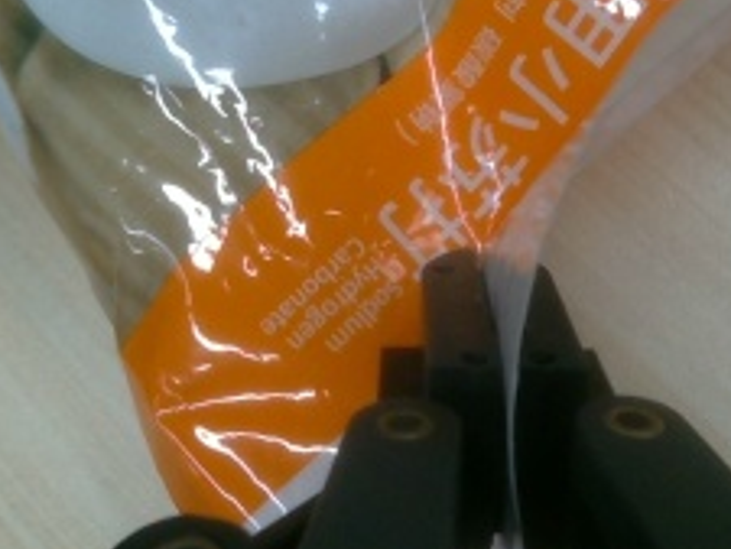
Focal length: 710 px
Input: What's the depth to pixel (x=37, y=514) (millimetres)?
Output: 162 millimetres
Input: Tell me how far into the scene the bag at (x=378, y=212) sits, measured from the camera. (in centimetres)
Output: 9.6 centimetres
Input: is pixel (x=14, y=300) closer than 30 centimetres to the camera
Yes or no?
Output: Yes
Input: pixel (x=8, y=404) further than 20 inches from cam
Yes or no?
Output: No
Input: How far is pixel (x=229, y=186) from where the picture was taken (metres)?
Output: 0.100 metres
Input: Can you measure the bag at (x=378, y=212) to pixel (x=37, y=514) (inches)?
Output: 4.6 inches
